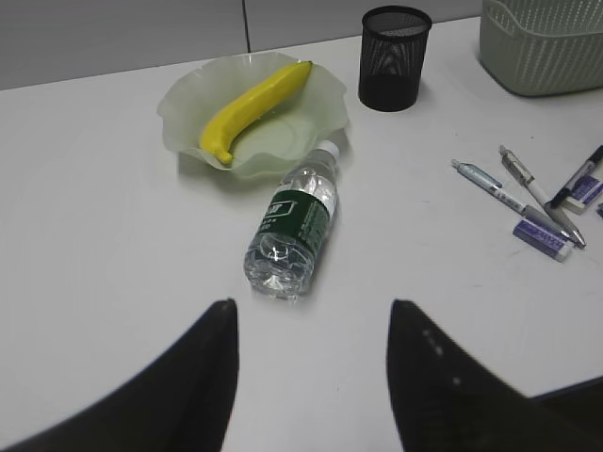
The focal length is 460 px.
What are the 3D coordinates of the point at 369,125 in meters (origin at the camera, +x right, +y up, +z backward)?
(0.085, 0.104, -0.575)

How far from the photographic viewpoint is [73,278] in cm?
43.4

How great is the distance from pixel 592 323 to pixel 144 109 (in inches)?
21.66

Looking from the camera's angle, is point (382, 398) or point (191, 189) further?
point (191, 189)

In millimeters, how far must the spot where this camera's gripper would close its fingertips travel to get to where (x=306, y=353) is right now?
269

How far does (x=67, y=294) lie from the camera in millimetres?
423

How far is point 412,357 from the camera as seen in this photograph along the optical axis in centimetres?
9.6

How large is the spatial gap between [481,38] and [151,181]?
47.7cm

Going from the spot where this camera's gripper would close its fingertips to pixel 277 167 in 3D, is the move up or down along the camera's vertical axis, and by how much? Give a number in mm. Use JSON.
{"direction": "up", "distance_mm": 80}

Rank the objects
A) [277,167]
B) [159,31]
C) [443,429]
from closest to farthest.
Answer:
[443,429], [277,167], [159,31]

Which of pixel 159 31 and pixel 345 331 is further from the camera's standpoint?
pixel 159 31

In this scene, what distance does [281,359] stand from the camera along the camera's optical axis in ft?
1.227

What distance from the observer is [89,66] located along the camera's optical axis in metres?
0.662

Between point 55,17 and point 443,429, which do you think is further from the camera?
point 55,17

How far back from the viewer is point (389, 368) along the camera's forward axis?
0.115 m

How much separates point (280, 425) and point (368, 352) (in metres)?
0.089

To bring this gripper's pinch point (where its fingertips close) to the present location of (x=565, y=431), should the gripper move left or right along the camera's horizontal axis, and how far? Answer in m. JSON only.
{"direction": "right", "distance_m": 0.034}

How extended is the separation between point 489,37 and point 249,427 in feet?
1.819

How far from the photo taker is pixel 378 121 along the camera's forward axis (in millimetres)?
580

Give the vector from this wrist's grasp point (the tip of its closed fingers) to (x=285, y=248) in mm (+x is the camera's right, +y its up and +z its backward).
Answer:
(-16, 3, -262)

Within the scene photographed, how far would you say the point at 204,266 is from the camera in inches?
17.26

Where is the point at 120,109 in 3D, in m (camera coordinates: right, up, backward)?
(-0.239, 0.131, -0.614)

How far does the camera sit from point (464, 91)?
0.616 metres

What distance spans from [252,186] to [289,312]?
6.36 inches

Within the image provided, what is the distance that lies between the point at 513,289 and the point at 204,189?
1.054ft

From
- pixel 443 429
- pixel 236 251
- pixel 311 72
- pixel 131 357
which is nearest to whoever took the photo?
pixel 443 429

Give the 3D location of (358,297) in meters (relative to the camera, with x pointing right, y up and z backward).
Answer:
(0.050, -0.078, -0.410)
